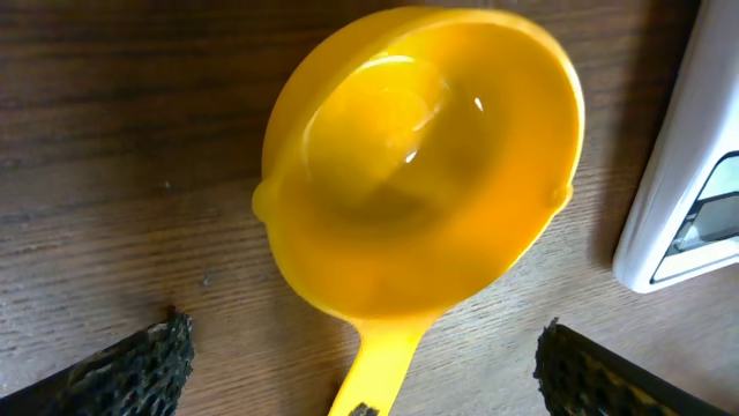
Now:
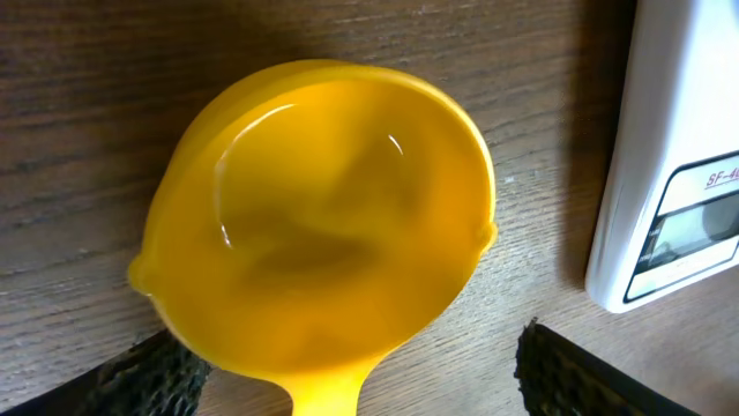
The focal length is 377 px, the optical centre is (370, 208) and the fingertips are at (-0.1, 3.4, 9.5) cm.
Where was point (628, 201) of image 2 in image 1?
[672, 183]
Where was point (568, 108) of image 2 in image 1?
[624, 88]
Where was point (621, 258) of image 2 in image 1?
[656, 238]
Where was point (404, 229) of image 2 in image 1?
[471, 190]
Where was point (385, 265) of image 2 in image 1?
[447, 227]
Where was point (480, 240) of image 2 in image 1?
[554, 202]
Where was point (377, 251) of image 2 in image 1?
[440, 209]
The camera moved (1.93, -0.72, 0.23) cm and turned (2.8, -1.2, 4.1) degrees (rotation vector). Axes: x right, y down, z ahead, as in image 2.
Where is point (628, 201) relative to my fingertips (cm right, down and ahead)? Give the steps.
Match in image 1: (672, 183)
Lens distortion: small
Without the rotation = (672, 183) rotated by (-2.8, 1.2, -4.1) degrees = (682, 179)
Disparity in x = 682 − 628 = 54 px
Pixels from centre = 682 − 370 = 312 px
Depth = (focal length × move right − pixels from centre × move ahead) ÷ disparity = (377 × 1.93 − 312 × 0.23) ÷ 54 = (727.61 − 71.76) ÷ 54 = 655.85 ÷ 54 = 12.1 cm
Right of the camera = (x − centre x) × depth ÷ focal length = (628 − 370) × 12.1 ÷ 377 = 8.3 cm
Down from the camera = (y − centre y) × depth ÷ focal length = (201 − 208) × 12.1 ÷ 377 = -0.2 cm
From the fingertips = (right, down, depth) − fingertips = (8.3, -0.2, 12.1) − (-0.1, 3.4, 9.5) = (8.4, -3.6, 2.6) cm
If I closed now, would that point be between the fingertips? no
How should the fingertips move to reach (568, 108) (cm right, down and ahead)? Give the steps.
Match in image 1: (624, 88)
Lens distortion: small
Without the rotation = (624, 88) rotated by (-2.8, 1.2, -4.1) degrees = (623, 88)
Disparity in x = 623 − 568 = 55 px
Pixels from centre = 623 − 370 = 253 px
Depth = (focal length × move right − pixels from centre × move ahead) ÷ disparity = (377 × 1.93 − 253 × 0.23) ÷ 55 = (727.61 − 58.19) ÷ 55 = 669.42 ÷ 55 = 12.2 cm
Right of the camera = (x − centre x) × depth ÷ focal length = (568 − 370) × 12.2 ÷ 377 = 6.4 cm
Down from the camera = (y − centre y) × depth ÷ focal length = (108 − 208) × 12.2 ÷ 377 = -3.2 cm
From the fingertips = (right, down, depth) − fingertips = (6.4, -3.2, 12.2) − (-0.1, 3.4, 9.5) = (6.5, -6.6, 2.7) cm
If I closed now, would that point be between the fingertips? no
